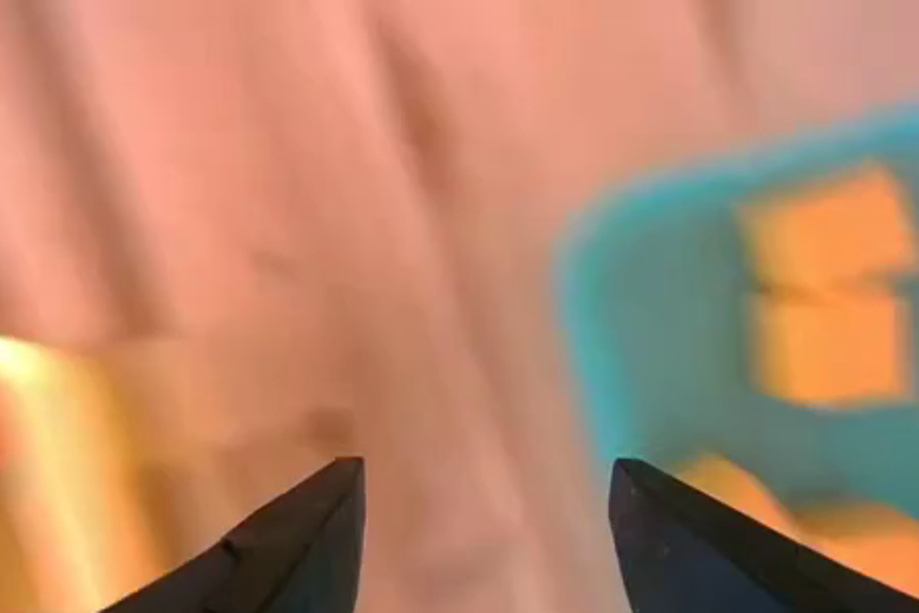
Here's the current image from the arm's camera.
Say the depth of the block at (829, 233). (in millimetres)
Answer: 182 millimetres
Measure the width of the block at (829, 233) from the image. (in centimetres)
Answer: 2.8 centimetres
